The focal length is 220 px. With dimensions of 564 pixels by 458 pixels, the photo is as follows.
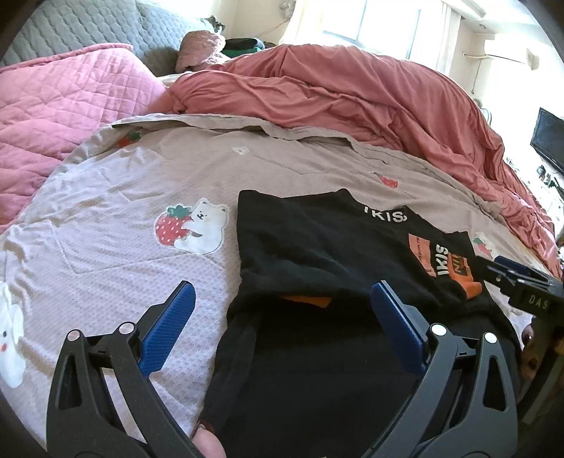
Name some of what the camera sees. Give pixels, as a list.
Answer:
- dark screen [550, 140]
- grey headboard [71, 28]
- pink quilted pillow [59, 102]

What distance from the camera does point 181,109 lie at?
0.57 metres

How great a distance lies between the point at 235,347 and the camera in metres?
0.13

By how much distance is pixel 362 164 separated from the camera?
18.88 inches

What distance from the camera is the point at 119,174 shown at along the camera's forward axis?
0.28 m

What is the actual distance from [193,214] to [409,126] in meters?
0.65

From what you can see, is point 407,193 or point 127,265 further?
point 407,193

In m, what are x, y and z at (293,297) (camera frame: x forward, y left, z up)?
(0.163, -0.009, -0.057)

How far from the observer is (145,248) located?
0.20 m

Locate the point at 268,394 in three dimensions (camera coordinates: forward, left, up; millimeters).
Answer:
(107, 8, -108)

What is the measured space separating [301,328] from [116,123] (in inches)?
19.59

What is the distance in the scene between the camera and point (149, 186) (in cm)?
27.2

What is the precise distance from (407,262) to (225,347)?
21.2 centimetres

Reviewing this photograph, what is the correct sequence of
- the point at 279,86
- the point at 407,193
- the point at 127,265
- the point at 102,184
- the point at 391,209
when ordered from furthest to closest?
1. the point at 279,86
2. the point at 407,193
3. the point at 391,209
4. the point at 102,184
5. the point at 127,265

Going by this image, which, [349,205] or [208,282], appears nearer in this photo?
[208,282]

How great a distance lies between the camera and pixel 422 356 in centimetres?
5.6

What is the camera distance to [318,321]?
0.531 ft

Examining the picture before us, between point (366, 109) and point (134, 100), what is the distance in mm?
662
